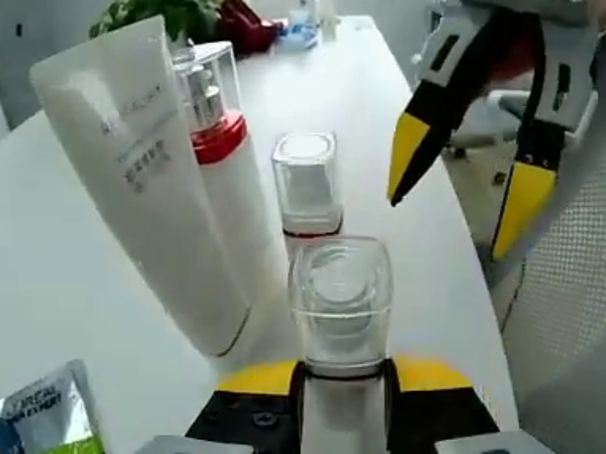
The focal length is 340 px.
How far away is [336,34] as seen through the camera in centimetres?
100.4

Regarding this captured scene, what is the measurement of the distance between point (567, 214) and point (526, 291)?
0.065 meters

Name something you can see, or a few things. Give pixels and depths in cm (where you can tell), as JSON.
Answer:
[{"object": "tall white tube", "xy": [143, 184], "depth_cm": 10.3}, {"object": "red collar", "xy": [219, 136], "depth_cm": 14.5}, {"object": "clear cap", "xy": [340, 299]}, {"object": "green-and-black sachet", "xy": [51, 442]}]

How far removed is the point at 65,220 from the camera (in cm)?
33.3

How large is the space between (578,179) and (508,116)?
1286 mm

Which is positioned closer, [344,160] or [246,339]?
[246,339]

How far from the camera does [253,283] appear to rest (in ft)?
0.608

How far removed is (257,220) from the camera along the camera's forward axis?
184 mm

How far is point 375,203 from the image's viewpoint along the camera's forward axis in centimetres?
30.1

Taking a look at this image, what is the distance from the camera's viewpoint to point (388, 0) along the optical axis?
177.3 cm

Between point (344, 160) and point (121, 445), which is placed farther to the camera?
point (344, 160)

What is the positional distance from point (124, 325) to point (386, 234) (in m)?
0.221

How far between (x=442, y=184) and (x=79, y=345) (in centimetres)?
35.7

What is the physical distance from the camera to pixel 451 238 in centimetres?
25.6

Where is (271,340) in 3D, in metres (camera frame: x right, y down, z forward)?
(-0.021, 0.073, 0.206)

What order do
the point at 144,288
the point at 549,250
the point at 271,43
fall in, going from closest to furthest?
the point at 549,250, the point at 144,288, the point at 271,43

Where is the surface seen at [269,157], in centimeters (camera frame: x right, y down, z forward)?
(-3.9, -8.0, 38.2)

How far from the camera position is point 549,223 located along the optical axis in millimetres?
190
